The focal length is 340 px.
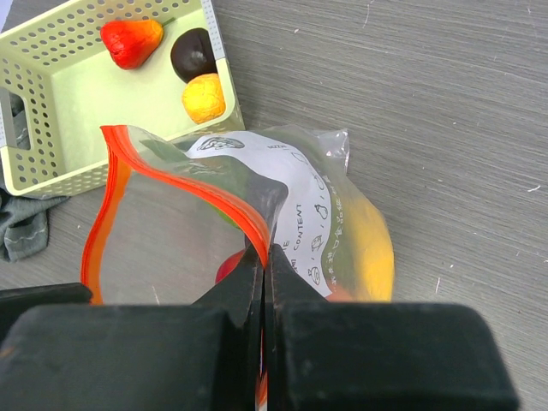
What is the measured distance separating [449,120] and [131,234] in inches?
15.88

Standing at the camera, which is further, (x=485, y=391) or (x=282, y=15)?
(x=282, y=15)

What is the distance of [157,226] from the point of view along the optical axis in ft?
1.415

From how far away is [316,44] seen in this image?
1.328 feet

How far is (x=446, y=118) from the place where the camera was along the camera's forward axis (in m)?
0.363

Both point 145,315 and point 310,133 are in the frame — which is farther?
point 310,133

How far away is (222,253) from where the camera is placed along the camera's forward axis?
1.333ft

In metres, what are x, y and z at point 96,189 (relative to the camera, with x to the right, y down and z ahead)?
(-0.239, -0.028, 0.463)

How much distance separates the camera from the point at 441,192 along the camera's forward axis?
358 millimetres

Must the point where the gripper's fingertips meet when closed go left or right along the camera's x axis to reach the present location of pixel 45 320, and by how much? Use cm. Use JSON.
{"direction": "left", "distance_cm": 2.1}

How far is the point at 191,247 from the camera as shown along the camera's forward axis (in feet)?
1.374

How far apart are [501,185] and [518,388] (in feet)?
0.658

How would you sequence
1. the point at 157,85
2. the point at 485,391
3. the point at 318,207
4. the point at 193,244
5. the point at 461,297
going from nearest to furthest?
the point at 485,391, the point at 318,207, the point at 461,297, the point at 193,244, the point at 157,85

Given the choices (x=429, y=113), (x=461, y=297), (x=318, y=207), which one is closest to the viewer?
(x=318, y=207)

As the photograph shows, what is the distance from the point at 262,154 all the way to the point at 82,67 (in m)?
0.443

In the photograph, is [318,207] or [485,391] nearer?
[485,391]

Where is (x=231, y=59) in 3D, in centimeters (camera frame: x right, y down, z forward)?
(-4.8, -19.3, 43.0)

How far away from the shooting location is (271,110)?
0.412 m

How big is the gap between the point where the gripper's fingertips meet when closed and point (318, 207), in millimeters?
46

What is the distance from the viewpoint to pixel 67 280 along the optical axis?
0.462 meters

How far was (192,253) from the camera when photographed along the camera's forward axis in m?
0.418

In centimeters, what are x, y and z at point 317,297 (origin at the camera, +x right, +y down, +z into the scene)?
(1.2, 2.3, 8.6)

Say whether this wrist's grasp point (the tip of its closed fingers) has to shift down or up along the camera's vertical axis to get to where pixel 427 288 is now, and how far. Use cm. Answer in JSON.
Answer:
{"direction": "down", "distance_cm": 6.6}

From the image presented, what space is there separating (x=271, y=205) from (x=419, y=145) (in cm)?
27.6

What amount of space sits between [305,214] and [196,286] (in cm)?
28.0

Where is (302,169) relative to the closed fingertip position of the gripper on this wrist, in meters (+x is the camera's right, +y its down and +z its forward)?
(0.020, -0.039, 0.032)

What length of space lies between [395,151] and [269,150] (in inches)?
9.40
